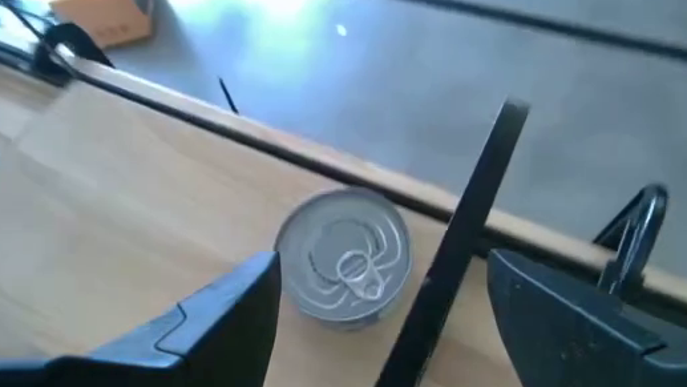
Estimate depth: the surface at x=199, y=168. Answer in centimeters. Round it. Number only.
35
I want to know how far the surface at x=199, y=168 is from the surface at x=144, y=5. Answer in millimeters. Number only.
1716
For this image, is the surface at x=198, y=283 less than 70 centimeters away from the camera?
yes
